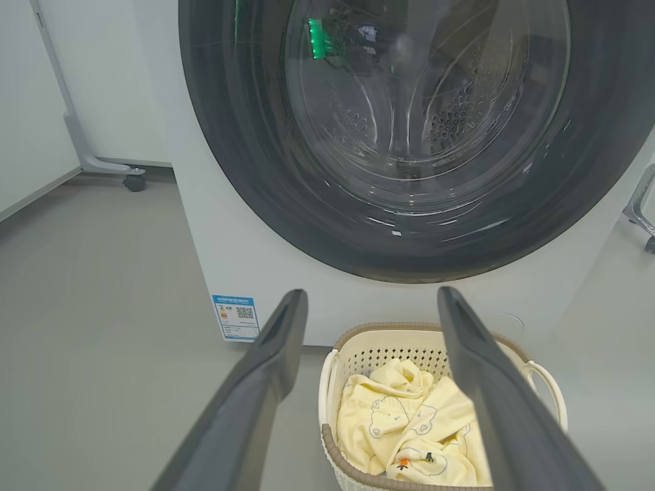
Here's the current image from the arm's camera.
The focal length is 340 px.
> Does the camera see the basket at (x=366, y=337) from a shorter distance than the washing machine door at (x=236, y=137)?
Nope
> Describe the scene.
Two dark gripper fingers reach toward a white front-loading machine with a large, dark-rimmed round glass door. On the grey floor in front of it is a cream basket with a brown rim, holding pale yellow printed fabric. White panels on wheeled feet stand in the background.
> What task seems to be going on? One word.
Laundry
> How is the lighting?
The scene is evenly lit, with some reflections on the round glass.
